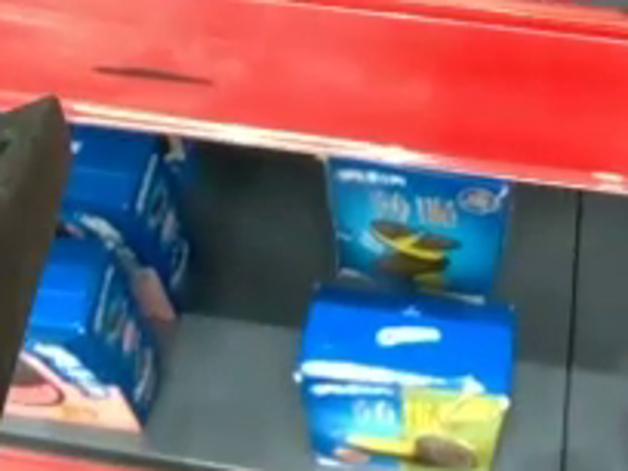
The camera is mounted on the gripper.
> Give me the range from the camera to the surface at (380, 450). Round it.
Approximately 57 centimetres.
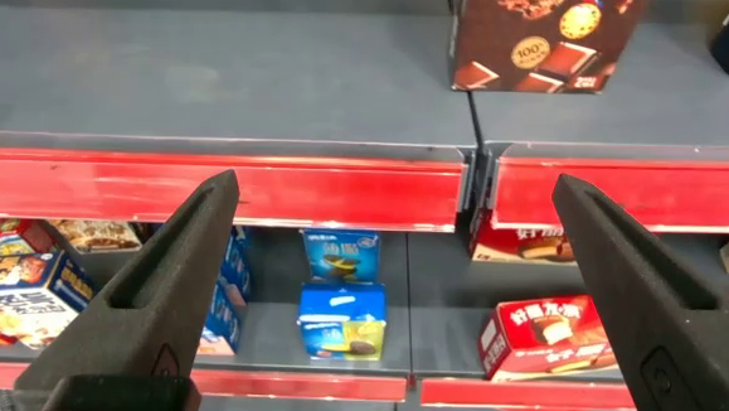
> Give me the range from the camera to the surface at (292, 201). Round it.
Approximately 24 centimetres.
